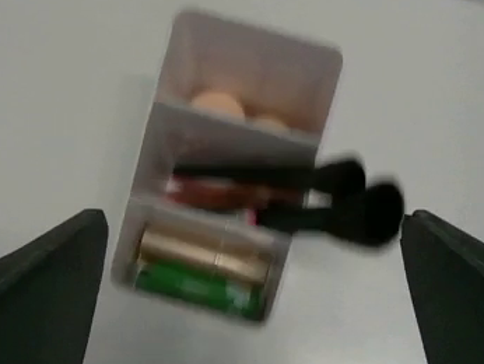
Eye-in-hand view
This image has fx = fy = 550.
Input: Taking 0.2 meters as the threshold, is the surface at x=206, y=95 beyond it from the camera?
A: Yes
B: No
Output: A
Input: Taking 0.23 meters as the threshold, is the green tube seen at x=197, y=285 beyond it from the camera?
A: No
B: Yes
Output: B
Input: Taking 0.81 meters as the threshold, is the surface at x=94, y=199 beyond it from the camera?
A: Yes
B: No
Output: B
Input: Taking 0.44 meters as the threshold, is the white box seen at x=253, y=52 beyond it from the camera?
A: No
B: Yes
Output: A
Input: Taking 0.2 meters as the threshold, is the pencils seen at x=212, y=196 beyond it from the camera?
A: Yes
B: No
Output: A
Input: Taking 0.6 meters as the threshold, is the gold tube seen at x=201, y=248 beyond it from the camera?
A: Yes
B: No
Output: B
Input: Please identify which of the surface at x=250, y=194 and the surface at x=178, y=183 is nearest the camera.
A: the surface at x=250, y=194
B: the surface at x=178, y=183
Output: A
